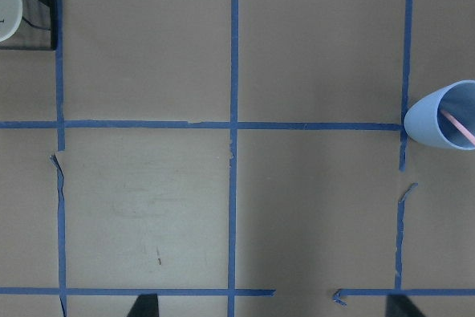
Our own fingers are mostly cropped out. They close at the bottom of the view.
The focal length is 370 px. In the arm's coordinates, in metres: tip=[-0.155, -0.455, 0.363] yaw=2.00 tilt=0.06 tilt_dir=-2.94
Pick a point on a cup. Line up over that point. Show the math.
Cup: at (468, 99)
Where the gripper would land: (246, 198)
Error right in the image ≈ 0.269 m
Error up in the image ≈ 0.127 m
Image right, in the arm's axes = (cos(yaw), sin(yaw)) = (cos(2.00), sin(2.00)) = (-0.416, 0.909)
Image up, in the arm's axes = (-sin(yaw), cos(yaw)) = (-0.909, -0.416)
Move = error right × image right + error up × image up = 0.269 × (-0.416, 0.909) + 0.127 × (-0.909, -0.416) = (-0.227, 0.192) m
New position = tip + move = (-0.155, -0.455) + (-0.227, 0.192) = (-0.382, -0.263) m
Distance to move = √((-0.227)² + 0.192²) = 0.297 m
Lined up before the move (within 0.02 m)? 0.297 ≥ 0.02, so no
